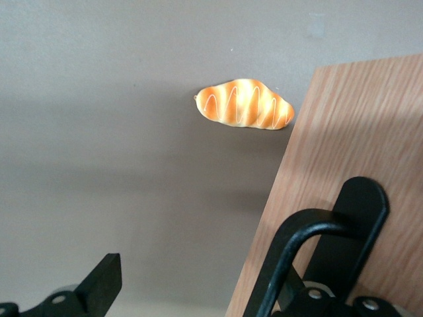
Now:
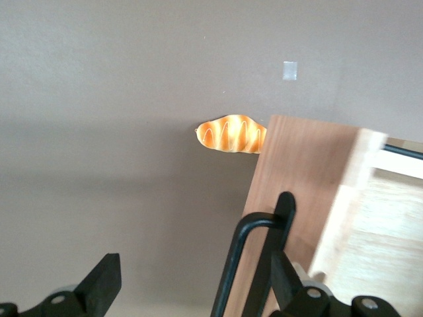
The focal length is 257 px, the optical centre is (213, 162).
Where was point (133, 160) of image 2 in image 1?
[116, 132]
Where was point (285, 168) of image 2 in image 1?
[345, 137]
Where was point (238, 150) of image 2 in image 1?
[248, 124]
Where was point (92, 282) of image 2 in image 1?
on the gripper
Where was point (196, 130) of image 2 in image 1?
[196, 97]
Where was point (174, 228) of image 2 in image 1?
[167, 216]
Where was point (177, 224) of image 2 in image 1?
[170, 211]
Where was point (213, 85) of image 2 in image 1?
[219, 40]
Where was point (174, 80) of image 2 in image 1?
[170, 30]
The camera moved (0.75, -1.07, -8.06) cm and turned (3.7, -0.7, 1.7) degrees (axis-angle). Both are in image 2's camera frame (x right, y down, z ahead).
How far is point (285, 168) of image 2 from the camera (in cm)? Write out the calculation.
In image 1: (345, 137)
Lens distortion: small
Corrected for the turn = (345, 137) rotated by (-3.7, 0.7, -1.7) degrees = (348, 150)
Parallax in x = 348 - 285 = 63 px
Pixels from centre = 348 - 213 = 135 px
Depth = (focal length × move right - pixels from centre × move ahead) / parallax = (257 × 0.75 - 135 × (-8.06)) / 63 = (192.75 - (-1088.1)) / 63 = 1280.85 / 63 = 20.3 cm
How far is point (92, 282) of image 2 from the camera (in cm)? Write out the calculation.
In image 1: it moves with the camera, so can't triangulate
Depth by eye ≈ 11.3 cm
